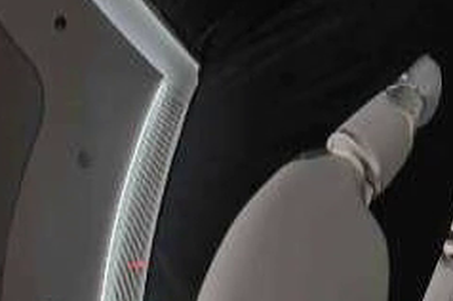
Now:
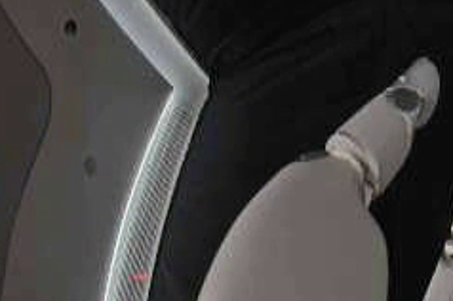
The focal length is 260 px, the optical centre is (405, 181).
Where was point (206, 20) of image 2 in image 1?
[194, 5]
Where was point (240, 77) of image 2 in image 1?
[230, 60]
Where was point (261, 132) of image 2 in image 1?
[252, 113]
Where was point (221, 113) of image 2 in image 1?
[212, 97]
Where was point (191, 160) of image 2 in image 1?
[183, 147]
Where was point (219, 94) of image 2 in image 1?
[210, 78]
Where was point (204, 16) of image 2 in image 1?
[192, 1]
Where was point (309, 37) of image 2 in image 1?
[297, 16]
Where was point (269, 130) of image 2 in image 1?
[260, 110]
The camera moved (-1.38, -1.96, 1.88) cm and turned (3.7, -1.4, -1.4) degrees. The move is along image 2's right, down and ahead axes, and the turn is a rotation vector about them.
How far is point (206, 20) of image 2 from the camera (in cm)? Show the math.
In image 1: (194, 5)
Lens distortion: too large to triangulate
Depth ≈ 125.7 cm
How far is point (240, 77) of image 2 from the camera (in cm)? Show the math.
In image 1: (230, 60)
Lens distortion: too large to triangulate
Depth ≈ 140.8 cm
